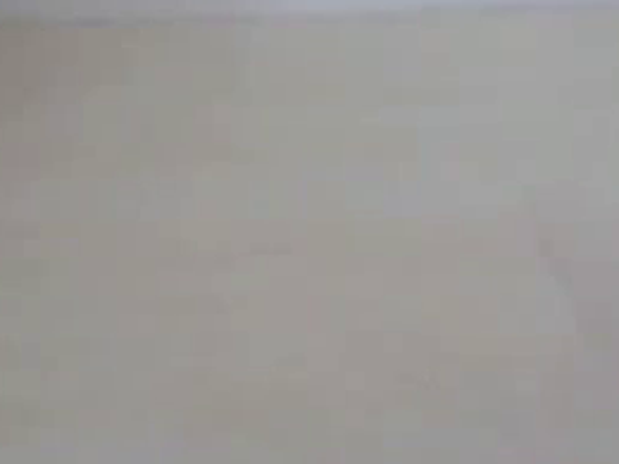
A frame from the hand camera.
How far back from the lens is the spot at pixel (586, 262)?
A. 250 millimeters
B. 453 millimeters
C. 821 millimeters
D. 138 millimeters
B
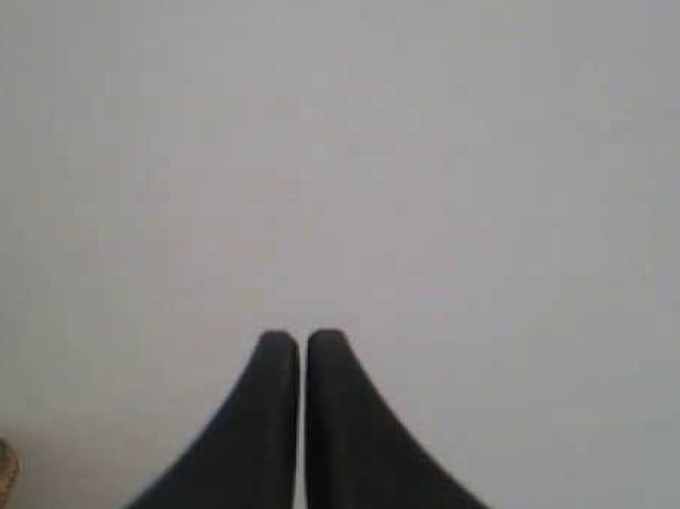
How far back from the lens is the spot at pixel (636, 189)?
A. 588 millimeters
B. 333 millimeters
A
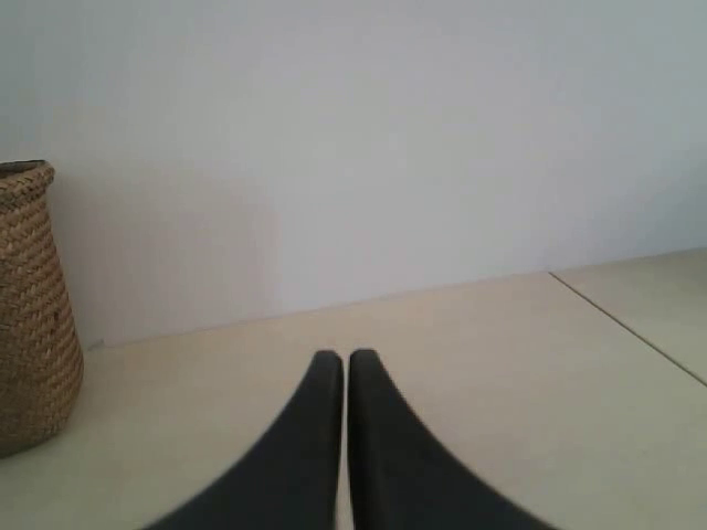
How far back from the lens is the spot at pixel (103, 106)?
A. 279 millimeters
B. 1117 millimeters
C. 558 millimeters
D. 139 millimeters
C
